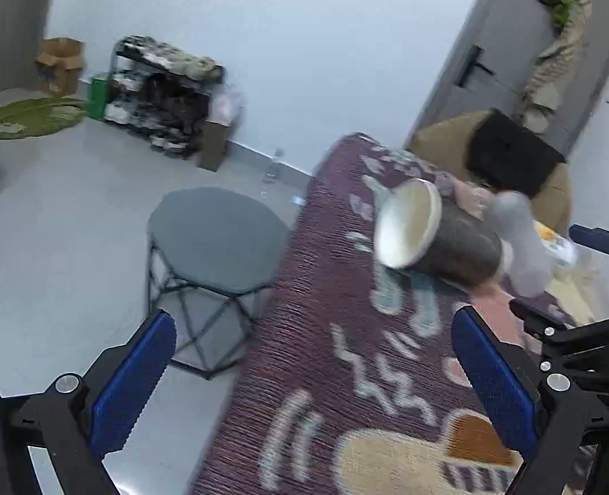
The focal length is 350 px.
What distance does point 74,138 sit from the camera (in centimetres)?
149.4

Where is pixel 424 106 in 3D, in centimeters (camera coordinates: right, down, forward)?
(60.3, -69.7, 156.6)

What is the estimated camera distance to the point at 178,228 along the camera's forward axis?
0.767 m

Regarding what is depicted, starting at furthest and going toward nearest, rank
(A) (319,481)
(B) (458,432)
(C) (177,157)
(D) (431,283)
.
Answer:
(C) (177,157) → (D) (431,283) → (B) (458,432) → (A) (319,481)

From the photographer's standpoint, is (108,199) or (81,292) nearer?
(81,292)

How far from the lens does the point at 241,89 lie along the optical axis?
5.510 ft

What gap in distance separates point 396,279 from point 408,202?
0.074 meters

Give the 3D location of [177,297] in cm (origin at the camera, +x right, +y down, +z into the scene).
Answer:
(-40.8, 16.6, 106.5)

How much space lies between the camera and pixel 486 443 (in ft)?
0.656

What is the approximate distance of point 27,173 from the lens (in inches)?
46.55

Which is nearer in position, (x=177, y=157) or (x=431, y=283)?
(x=431, y=283)

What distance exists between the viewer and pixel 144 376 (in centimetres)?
8.8

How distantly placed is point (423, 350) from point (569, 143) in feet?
6.364

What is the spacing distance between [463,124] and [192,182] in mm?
1240

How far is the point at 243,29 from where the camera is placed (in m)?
1.489

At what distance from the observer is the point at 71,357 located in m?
0.805

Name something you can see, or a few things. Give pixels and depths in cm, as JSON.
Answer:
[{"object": "patterned cloth", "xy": [312, 304], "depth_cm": 22.8}, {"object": "cup", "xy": [436, 242], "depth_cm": 28.4}, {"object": "shoe rack", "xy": [166, 96], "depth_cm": 156.6}, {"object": "grey door", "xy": [526, 51], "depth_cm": 126.6}]

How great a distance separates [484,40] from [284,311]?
68.49 inches
